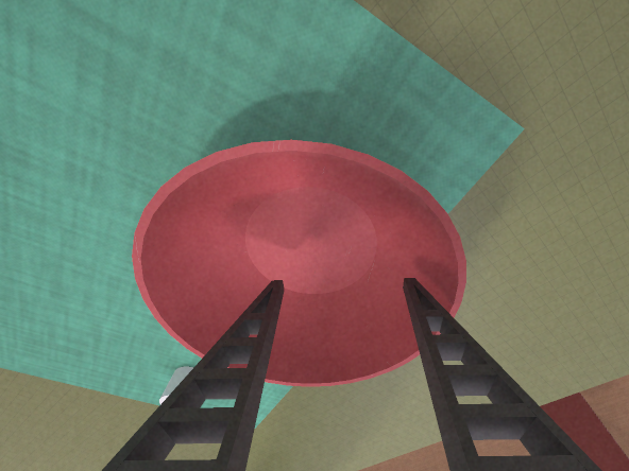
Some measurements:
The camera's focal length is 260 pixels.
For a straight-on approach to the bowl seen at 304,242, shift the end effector 2.0 centimetres left and 0.6 centimetres up.
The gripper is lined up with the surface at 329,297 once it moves 0.7 centimetres left and 3.2 centimetres down.
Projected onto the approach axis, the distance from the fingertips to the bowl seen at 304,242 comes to 2.4 centimetres.
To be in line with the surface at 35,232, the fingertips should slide 16.0 centimetres left.
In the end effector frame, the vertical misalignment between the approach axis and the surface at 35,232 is 0.9 centimetres up.
